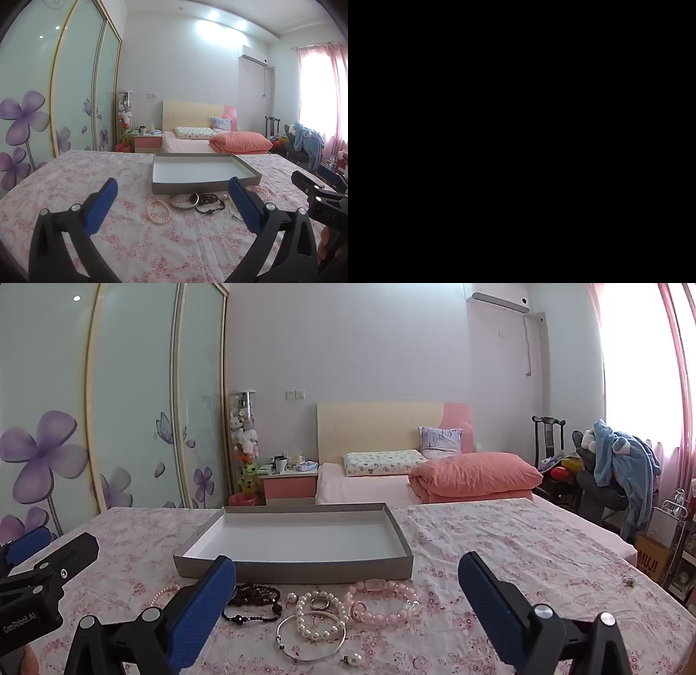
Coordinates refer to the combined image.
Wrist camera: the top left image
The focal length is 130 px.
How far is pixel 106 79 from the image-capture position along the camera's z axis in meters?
1.667

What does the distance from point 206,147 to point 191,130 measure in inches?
21.59

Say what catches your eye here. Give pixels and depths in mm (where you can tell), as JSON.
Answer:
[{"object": "silver bangle", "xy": [184, 201]}, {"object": "pink pearl bracelet", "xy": [159, 211]}, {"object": "cloth-covered table", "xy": [87, 174], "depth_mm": 346}, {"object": "shallow grey box", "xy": [202, 187], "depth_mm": 311}, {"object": "wardrobe", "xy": [65, 87], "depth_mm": 790}, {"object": "bed", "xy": [192, 146], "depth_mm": 1690}]

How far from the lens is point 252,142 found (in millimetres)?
1313

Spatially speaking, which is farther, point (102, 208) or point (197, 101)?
point (197, 101)

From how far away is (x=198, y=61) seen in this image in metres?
2.194

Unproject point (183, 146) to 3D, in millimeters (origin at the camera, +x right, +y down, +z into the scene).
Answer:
(117, 49, 1696)

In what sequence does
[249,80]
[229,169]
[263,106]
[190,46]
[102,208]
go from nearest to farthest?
1. [102,208]
2. [229,169]
3. [190,46]
4. [249,80]
5. [263,106]

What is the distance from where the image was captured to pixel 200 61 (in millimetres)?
2196

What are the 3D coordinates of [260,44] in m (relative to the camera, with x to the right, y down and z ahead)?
(2.192, -2.454, 2.152)

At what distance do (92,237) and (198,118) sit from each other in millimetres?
2393

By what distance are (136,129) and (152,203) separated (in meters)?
2.108

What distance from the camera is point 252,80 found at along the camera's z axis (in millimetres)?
2397

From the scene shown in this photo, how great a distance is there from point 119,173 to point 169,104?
205.0cm

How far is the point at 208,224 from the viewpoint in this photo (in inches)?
8.43

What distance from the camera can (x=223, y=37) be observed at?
6.798 ft

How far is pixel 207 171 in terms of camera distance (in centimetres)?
42.9

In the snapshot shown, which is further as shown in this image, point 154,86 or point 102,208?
point 154,86
